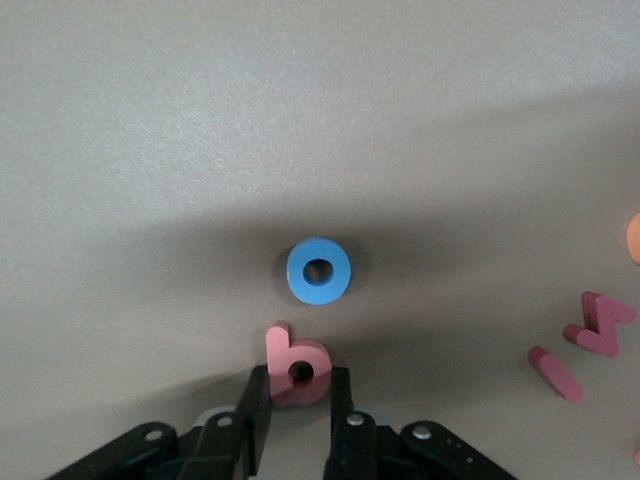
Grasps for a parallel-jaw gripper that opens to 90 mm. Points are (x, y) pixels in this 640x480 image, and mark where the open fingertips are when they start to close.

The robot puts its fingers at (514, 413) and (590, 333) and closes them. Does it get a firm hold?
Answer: No

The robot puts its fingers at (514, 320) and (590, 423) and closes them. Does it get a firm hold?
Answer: Yes

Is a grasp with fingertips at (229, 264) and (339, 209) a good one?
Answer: No

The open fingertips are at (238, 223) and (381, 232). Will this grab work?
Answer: No

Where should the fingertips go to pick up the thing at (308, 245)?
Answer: [[265, 300], [370, 242]]

